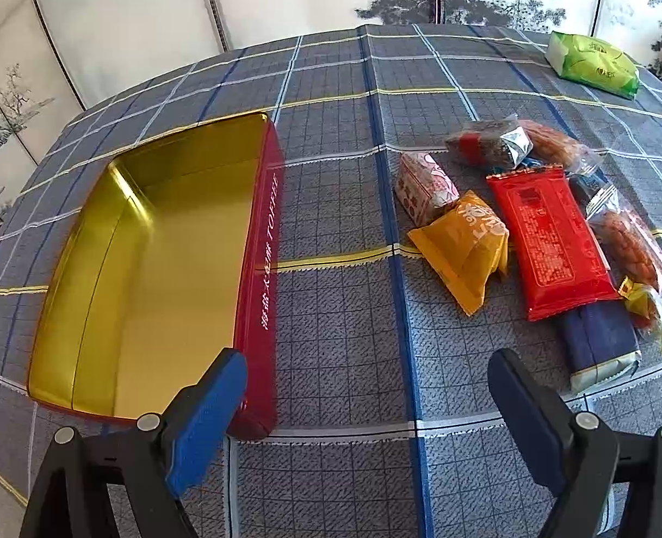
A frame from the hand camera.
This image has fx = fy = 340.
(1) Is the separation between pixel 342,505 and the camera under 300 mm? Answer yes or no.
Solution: Yes.
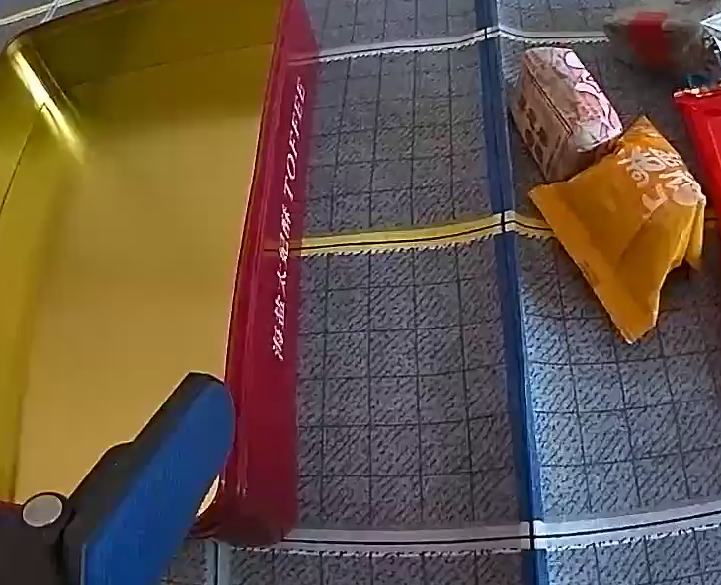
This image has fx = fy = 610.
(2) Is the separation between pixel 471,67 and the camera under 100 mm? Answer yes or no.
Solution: No.
